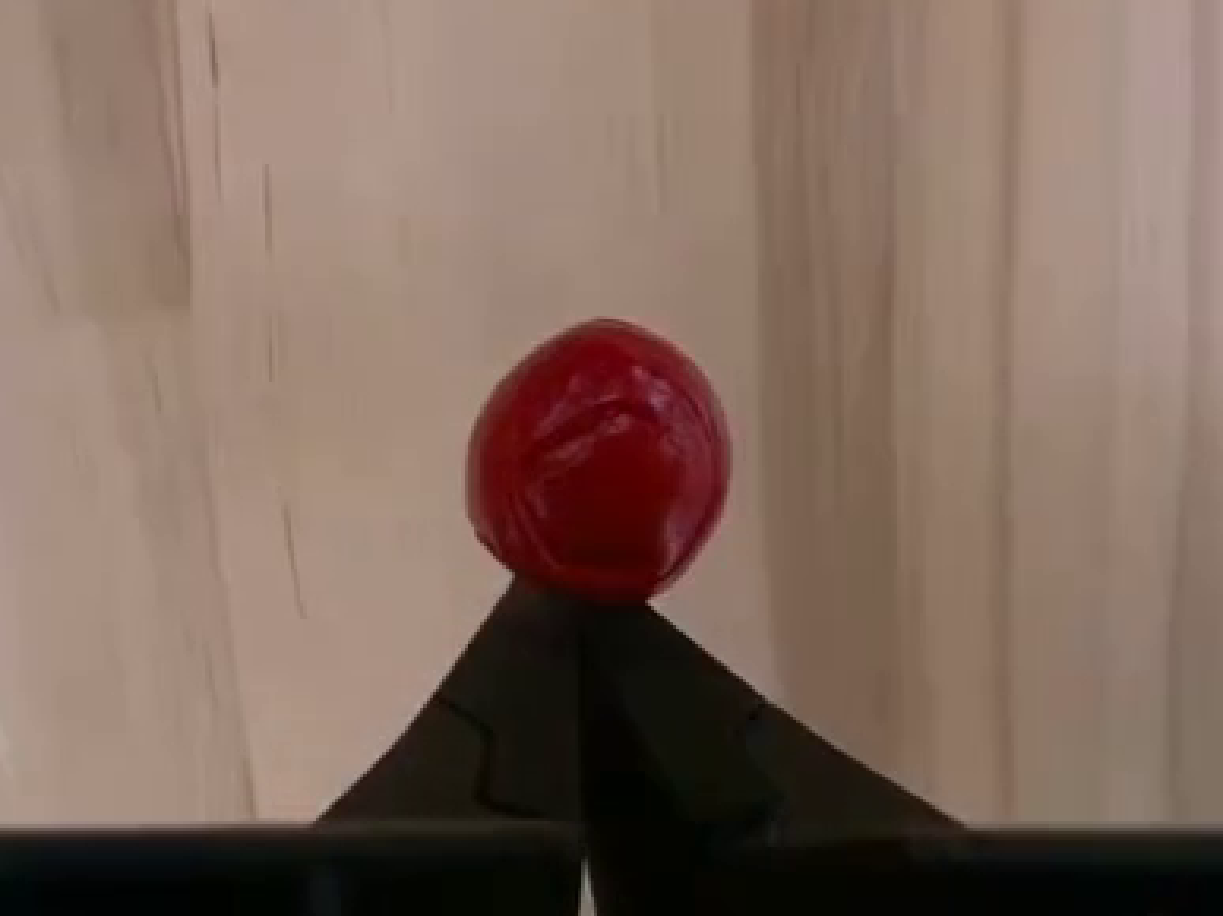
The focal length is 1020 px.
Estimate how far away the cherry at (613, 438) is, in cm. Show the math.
Actual size ≈ 2.5 cm
Opposite edges: (541, 582), (663, 339)
Size in pixels = √((663 − 541)² + (582 − 339)²) = 272 px
Distance = focal length × actual size / size in pixels = 1020 × 2.5 / 272 = 9.4 cm
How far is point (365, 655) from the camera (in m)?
0.215
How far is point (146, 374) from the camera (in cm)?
20.3
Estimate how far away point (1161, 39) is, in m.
0.203
